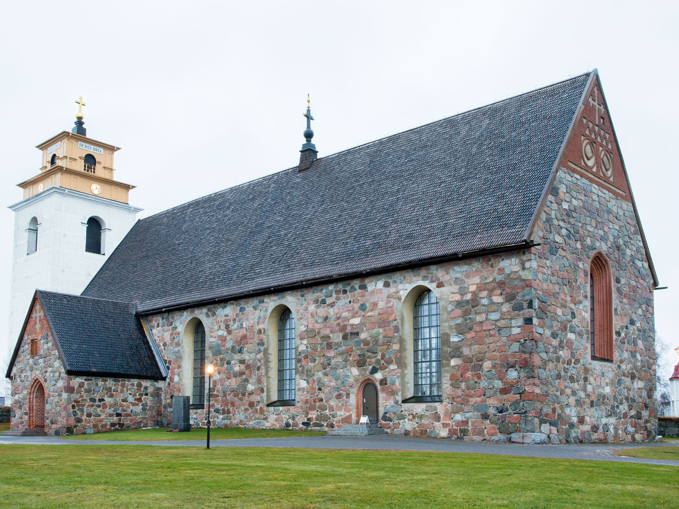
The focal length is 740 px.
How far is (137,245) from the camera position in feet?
121

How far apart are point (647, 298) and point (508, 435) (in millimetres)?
9109

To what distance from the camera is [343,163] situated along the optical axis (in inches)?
1147

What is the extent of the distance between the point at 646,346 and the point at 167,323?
1766cm

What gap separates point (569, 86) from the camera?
921 inches

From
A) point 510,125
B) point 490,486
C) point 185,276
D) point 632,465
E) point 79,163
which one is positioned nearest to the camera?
point 490,486

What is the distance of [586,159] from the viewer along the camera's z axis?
22.5 meters

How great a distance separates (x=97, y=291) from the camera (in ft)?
117

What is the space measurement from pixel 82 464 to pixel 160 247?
21780 mm

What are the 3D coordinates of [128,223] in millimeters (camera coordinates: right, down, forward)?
(-11465, -1675, 40242)

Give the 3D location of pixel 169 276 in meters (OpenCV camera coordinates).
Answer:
(-7.14, 0.94, 31.11)

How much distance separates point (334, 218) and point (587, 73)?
9540 mm

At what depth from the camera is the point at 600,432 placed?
20874 millimetres

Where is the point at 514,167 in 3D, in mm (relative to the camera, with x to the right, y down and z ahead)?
(5163, -2575, 21939)

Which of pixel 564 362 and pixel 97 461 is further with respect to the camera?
pixel 564 362

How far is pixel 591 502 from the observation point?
9293mm

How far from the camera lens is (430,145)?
2616 cm

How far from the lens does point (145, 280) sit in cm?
3260

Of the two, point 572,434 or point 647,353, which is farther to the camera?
point 647,353

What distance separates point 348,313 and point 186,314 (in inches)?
330

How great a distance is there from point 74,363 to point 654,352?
20.1 metres

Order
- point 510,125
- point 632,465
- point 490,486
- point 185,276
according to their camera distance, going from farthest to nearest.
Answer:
point 185,276 > point 510,125 > point 632,465 > point 490,486

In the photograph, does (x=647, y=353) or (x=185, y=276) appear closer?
(x=647, y=353)
